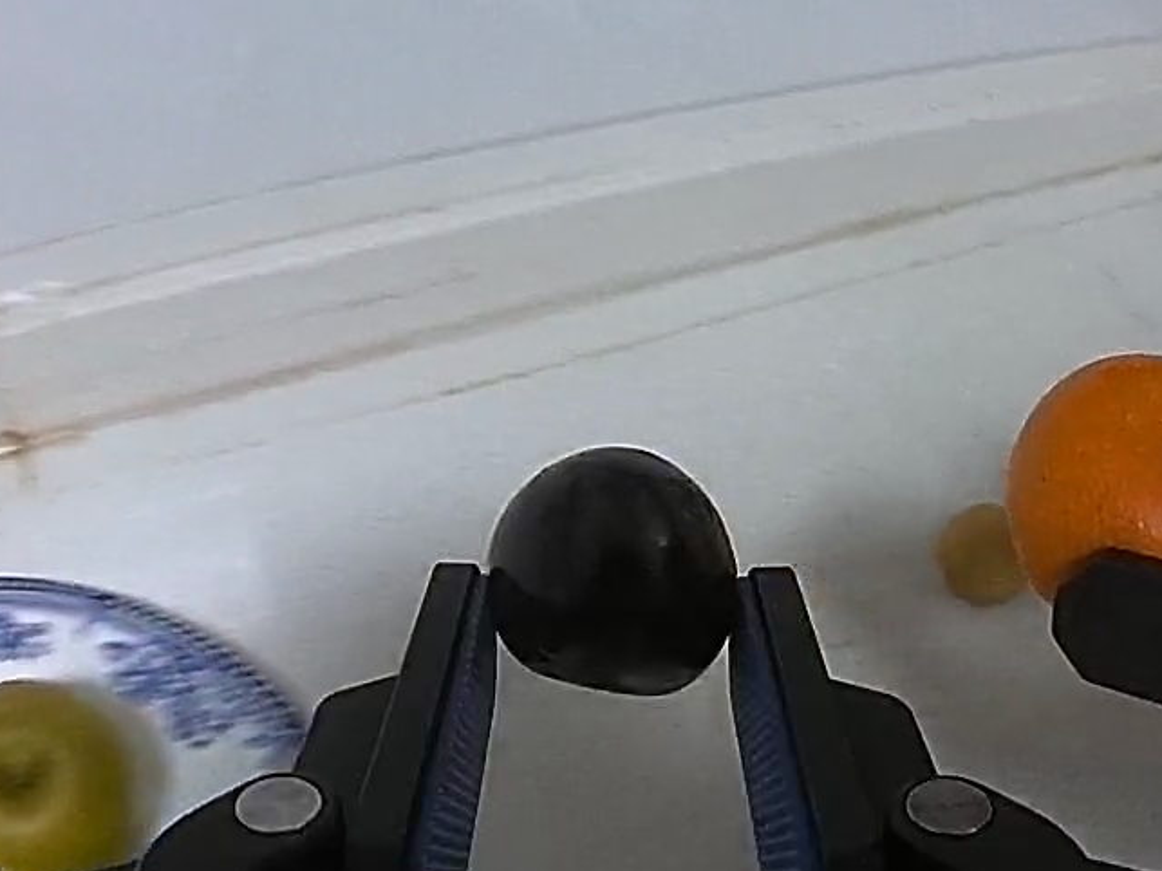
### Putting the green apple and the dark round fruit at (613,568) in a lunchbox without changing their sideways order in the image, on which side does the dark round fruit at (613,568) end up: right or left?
right

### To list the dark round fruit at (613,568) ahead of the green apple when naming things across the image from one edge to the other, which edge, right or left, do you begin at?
right

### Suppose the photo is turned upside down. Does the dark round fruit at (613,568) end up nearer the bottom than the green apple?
yes

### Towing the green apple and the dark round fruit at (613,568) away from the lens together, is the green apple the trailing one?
no

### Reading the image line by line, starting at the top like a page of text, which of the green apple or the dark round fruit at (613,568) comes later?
the green apple

